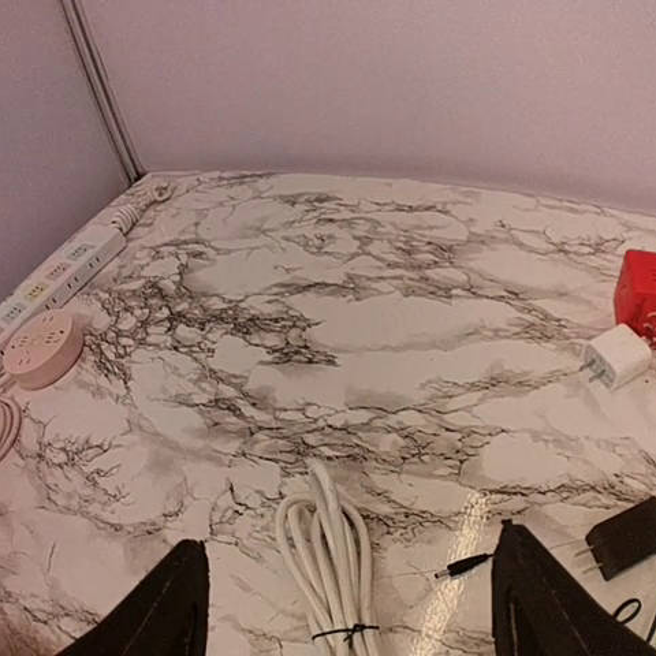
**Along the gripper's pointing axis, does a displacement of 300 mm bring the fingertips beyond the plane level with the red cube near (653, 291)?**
yep

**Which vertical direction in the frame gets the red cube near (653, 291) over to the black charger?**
down

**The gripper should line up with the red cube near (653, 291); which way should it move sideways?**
right

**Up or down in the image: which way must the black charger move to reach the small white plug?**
up

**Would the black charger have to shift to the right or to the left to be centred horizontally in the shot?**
left

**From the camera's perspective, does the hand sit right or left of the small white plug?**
left

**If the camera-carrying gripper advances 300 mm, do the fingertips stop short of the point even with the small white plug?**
nope

